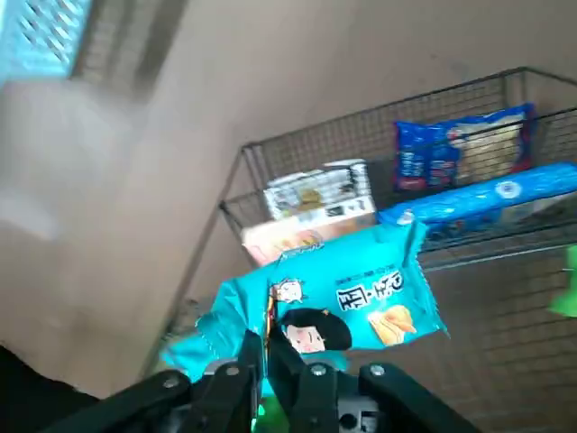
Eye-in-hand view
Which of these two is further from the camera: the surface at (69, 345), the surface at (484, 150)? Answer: It would be the surface at (69, 345).
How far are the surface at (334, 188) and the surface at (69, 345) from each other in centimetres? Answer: 68.1 centimetres
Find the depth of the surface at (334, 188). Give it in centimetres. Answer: It's about 52.1 centimetres away.
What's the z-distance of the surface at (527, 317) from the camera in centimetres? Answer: About 60.3 centimetres.
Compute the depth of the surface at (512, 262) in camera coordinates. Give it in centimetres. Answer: Estimated at 57.1 centimetres.
